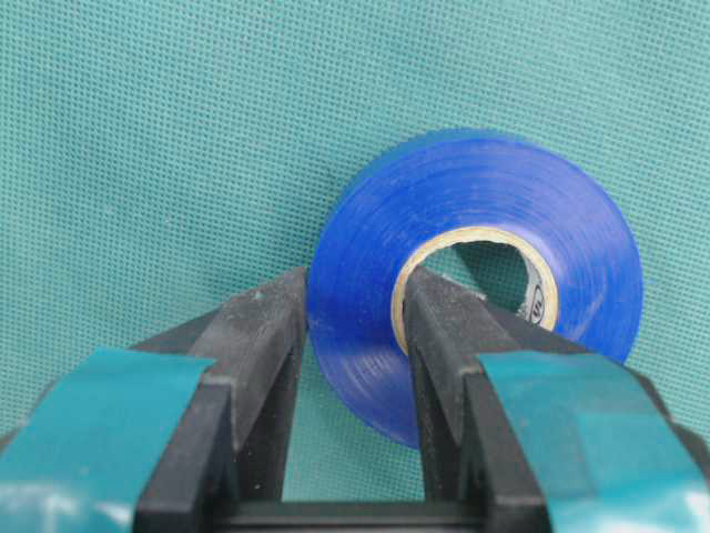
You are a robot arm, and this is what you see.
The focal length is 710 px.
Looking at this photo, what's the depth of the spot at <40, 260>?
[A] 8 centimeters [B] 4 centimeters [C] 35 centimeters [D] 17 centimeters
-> D
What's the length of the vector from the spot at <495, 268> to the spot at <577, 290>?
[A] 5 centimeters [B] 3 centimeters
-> B
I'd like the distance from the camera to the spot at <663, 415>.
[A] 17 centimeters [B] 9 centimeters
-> B
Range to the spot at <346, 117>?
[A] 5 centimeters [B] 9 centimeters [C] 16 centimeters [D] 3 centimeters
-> C
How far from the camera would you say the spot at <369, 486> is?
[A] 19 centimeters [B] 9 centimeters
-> A
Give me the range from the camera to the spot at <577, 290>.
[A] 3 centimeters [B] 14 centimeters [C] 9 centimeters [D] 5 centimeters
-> B
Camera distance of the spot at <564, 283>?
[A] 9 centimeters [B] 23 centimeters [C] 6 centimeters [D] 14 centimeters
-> D
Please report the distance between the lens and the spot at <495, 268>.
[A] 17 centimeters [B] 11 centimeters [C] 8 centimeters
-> A
